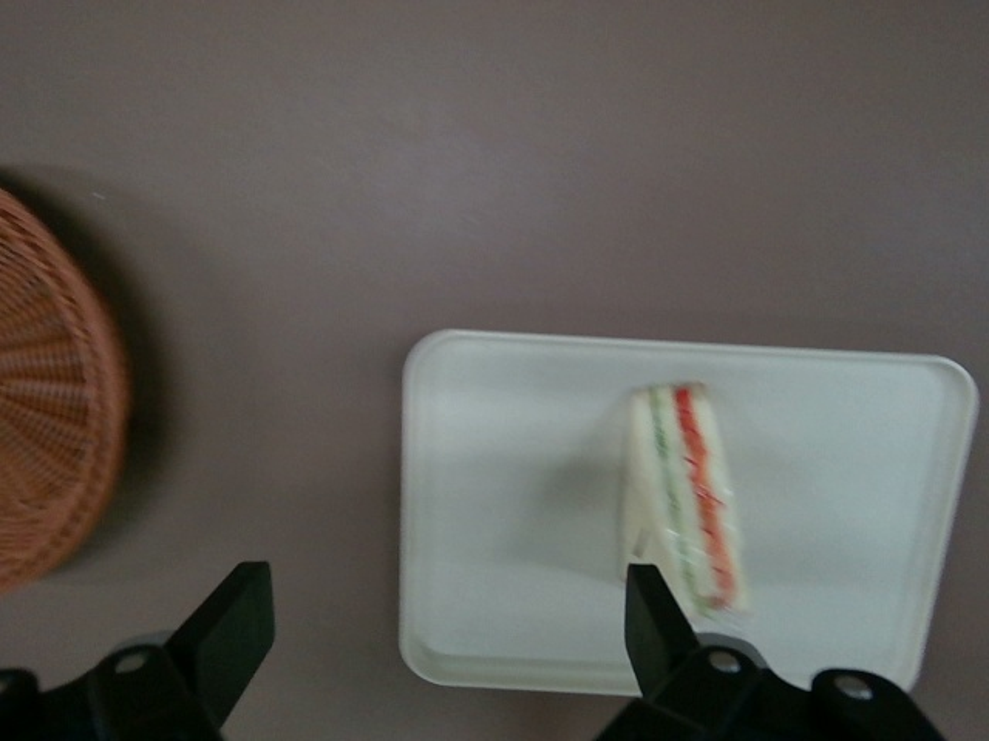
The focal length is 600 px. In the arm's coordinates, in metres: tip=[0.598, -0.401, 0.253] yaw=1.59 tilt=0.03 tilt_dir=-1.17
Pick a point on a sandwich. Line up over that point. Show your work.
Sandwich: at (688, 494)
Spot straight below the gripper: (488, 392)
Error right in the picture ≈ 0.120 m
Error up in the picture ≈ -0.051 m
Picture right, in the arm's axes = (cos(yaw), sin(yaw)) = (cos(1.59), sin(1.59)) = (-0.019, 1.000)
Picture up, in the arm's axes = (-sin(yaw), cos(yaw)) = (-1.000, -0.019)
Move = error right · picture right + error up · picture up = 0.120 · (-0.019, 1.000) + (-0.051) · (-1.000, -0.019) = (0.049, 0.121) m
Goal = tip + move = (0.598, -0.401) + (0.049, 0.121) = (0.647, -0.280) m
Length of the move = √(0.049² + 0.121²) = 0.131 m
Lined up already (within 0.02 m)? 0.131 ≥ 0.02, so no
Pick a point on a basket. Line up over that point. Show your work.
Basket: at (48, 417)
Spot straight below the gripper: (488, 392)
Error right in the picture ≈ -0.296 m
Error up in the picture ≈ -0.015 m
Picture right, in the arm's axes = (cos(yaw), sin(yaw)) = (cos(1.59), sin(1.59)) = (-0.019, 1.000)
Picture up, in the arm's axes = (-sin(yaw), cos(yaw)) = (-1.000, -0.019)
Move = error right · picture right + error up · picture up = -0.296 · (-0.019, 1.000) + (-0.015) · (-1.000, -0.019) = (0.021, -0.296) m
Goal = tip + move = (0.598, -0.401) + (0.021, -0.296) = (0.619, -0.697) m
Length of the move = √(0.021² + (-0.296)²) = 0.297 m
Lined up already (within 0.02 m)? 0.297 ≥ 0.02, so no
